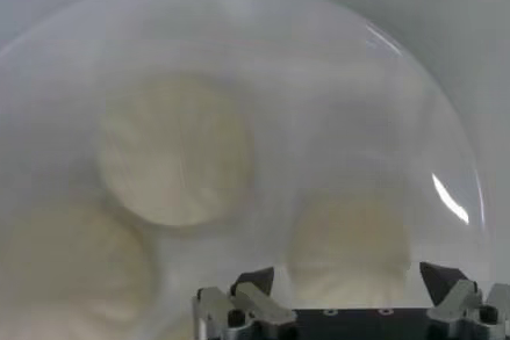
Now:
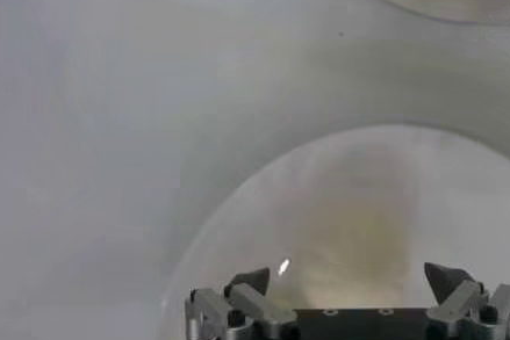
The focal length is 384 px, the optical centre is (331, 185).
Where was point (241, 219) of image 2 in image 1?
[8, 106]
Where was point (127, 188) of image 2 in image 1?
out of view
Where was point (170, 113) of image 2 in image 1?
out of view
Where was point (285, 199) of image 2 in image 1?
[70, 76]
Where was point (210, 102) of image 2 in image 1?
out of view
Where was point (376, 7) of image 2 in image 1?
out of view
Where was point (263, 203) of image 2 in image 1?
[38, 83]
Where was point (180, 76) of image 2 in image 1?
out of view
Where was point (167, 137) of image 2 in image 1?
out of view
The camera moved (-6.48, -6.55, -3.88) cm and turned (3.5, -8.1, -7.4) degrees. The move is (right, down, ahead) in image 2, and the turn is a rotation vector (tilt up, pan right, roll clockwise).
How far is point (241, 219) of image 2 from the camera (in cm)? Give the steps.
In image 1: (8, 106)
Lens distortion: too large to triangulate
Depth ≈ 24.2 cm
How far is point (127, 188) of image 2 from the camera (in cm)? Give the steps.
In image 1: out of view, so can't triangulate
Depth ≈ 24.4 cm
